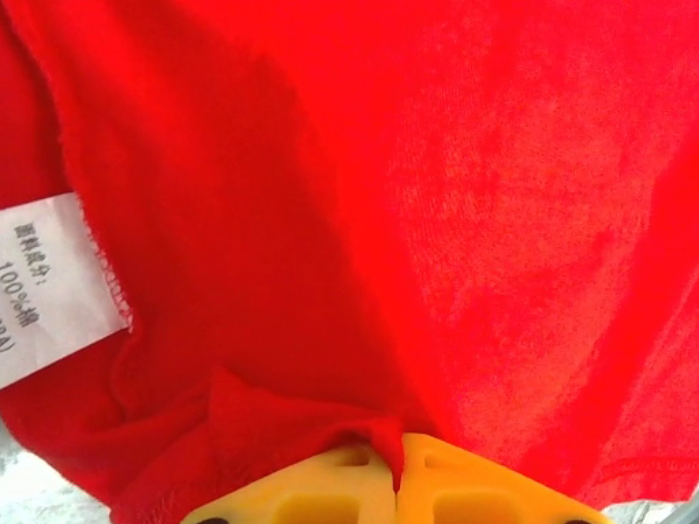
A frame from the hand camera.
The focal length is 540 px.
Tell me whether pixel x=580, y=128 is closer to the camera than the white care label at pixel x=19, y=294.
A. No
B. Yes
A
